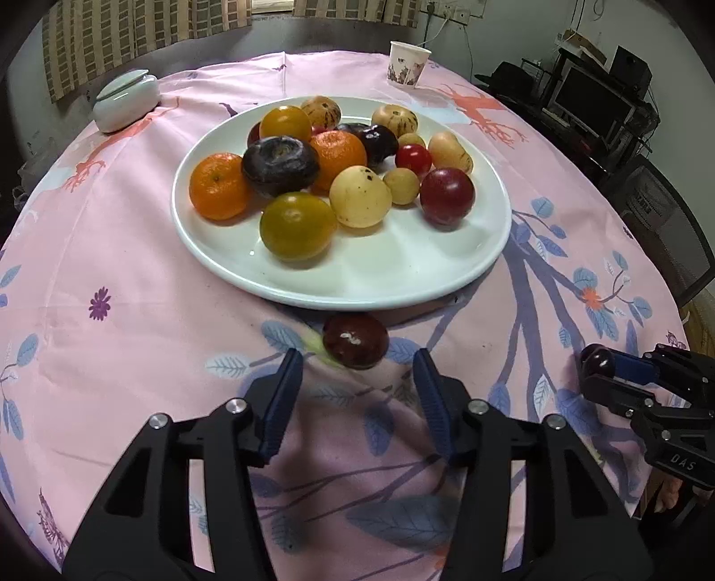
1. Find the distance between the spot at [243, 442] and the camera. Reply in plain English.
The spot at [243, 442] has a depth from the camera of 2.5 inches.
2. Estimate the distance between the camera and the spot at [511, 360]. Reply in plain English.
Looking through the camera, the spot at [511, 360] is about 5.7 inches away.
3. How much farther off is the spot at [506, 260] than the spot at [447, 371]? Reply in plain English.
The depth gap between the spot at [447, 371] and the farther spot at [506, 260] is 2.0 inches.
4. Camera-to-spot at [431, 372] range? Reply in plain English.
The spot at [431, 372] is at a depth of 3.9 inches.
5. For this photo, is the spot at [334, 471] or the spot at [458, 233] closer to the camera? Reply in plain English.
Weighing the spot at [334, 471] against the spot at [458, 233] for camera distance, the nearer is the spot at [334, 471].
